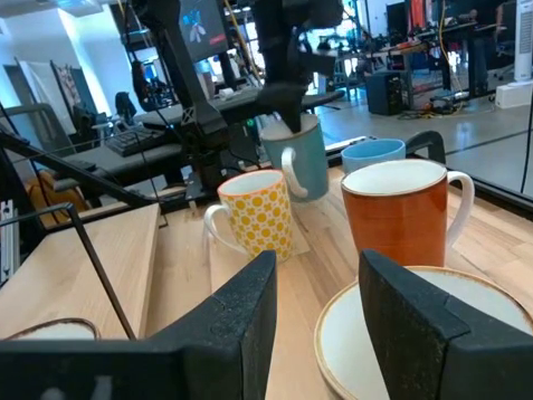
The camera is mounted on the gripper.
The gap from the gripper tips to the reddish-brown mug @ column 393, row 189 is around 8 inches.
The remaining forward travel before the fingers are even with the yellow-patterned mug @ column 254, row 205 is 12 inches.
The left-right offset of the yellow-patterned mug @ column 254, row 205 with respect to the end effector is 2 inches left.
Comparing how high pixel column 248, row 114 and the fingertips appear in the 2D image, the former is higher.
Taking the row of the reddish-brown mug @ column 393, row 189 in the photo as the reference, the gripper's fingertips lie below it.
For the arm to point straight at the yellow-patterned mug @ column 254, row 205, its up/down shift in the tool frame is 4 inches down.
